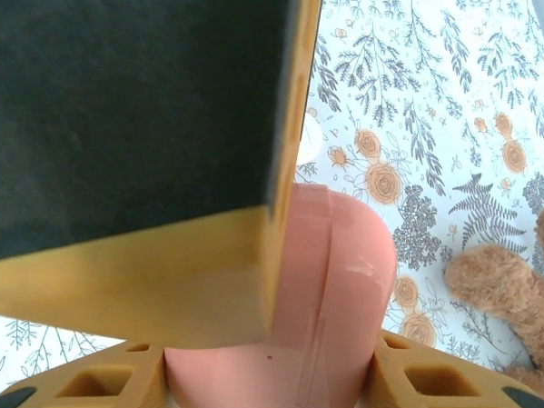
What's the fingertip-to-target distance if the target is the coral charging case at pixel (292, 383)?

0.025 meters

